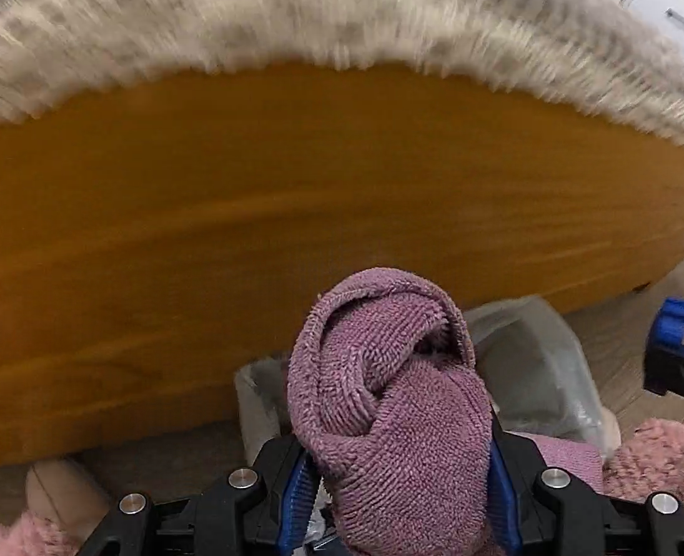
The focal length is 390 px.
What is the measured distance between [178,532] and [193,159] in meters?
0.11

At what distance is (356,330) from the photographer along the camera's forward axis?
0.09 m

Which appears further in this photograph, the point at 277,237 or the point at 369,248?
the point at 369,248

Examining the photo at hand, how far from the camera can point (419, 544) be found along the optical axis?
0.07 meters

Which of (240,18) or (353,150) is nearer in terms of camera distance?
(240,18)

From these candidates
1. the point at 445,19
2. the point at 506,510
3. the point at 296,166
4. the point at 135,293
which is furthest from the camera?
the point at 135,293

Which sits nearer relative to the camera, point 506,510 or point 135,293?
point 506,510

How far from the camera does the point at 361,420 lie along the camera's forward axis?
81 millimetres

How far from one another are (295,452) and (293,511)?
0.056ft

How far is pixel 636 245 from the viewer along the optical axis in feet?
1.15

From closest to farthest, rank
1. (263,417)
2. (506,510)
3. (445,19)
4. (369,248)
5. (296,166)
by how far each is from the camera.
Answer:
(506,510) < (445,19) < (296,166) < (369,248) < (263,417)

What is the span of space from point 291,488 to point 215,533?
0.85 inches

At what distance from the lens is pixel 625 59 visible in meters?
0.13

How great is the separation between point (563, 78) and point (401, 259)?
0.13 m

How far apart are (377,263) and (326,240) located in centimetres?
4.1

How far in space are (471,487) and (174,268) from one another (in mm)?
139

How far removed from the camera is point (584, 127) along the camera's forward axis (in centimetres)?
15.6

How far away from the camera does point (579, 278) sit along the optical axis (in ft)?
1.20

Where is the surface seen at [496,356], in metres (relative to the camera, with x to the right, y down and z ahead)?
(0.154, 0.078, 0.358)

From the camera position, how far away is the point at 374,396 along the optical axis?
0.08 meters

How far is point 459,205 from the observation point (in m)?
0.18

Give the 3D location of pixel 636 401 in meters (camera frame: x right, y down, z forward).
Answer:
(0.510, 0.210, 0.502)

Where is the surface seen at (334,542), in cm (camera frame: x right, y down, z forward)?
(-1.2, 18.7, 22.9)
